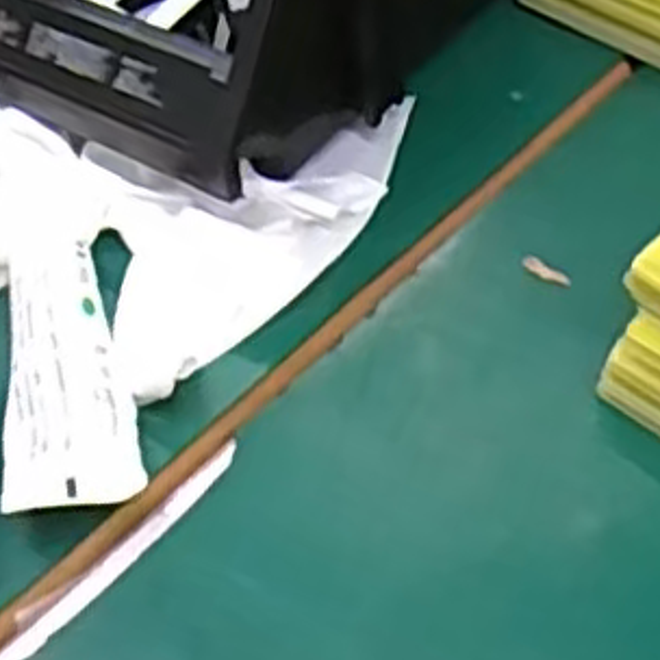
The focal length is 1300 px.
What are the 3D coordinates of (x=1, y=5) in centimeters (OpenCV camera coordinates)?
(-11.6, -11.4, 45.4)

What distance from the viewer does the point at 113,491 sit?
0.371m

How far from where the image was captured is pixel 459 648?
34.4 centimetres

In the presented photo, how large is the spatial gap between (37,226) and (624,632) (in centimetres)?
22.8

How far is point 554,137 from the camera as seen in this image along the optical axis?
47.0cm

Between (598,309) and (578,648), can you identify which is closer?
(578,648)

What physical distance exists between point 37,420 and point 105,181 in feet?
0.346

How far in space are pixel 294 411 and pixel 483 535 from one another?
0.225 feet

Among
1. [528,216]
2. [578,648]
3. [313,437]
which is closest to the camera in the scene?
[578,648]

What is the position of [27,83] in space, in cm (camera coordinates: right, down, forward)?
(-10.8, -8.8, 46.1)

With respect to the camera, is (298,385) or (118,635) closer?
(118,635)

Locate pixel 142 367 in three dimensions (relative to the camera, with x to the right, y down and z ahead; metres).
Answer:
(-0.057, 0.011, 0.397)

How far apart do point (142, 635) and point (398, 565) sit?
0.231ft

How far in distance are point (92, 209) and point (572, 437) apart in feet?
0.590

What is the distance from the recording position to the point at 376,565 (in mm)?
360

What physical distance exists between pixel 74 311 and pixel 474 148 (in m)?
0.157

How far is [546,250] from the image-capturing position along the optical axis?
1.402 feet

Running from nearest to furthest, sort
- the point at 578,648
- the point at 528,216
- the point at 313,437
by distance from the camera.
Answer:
the point at 578,648
the point at 313,437
the point at 528,216

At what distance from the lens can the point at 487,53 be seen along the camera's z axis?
50.4 cm

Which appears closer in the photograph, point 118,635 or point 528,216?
point 118,635

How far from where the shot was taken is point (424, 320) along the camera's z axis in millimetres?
415

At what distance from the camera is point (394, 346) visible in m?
0.409

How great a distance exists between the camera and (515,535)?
0.366 meters
